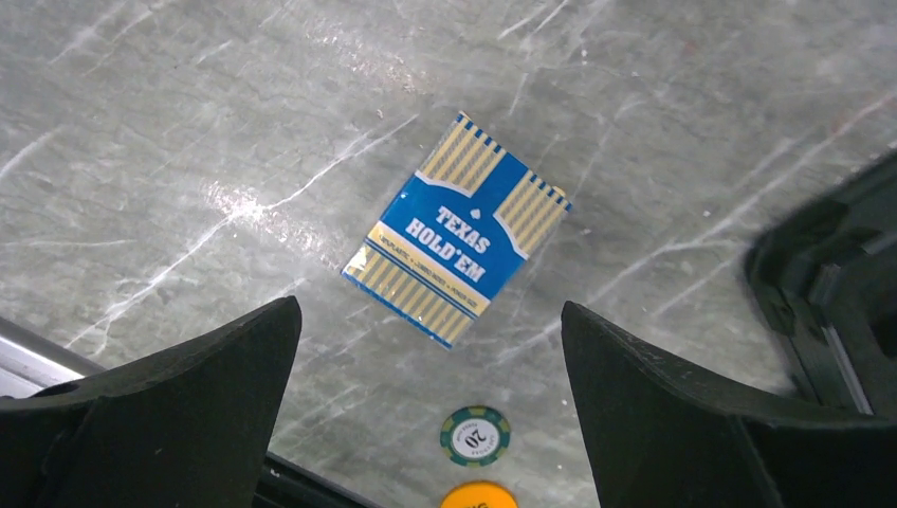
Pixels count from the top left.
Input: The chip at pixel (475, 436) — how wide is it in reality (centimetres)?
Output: roughly 4.0cm
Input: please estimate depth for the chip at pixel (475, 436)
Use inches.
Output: roughly 10.2in
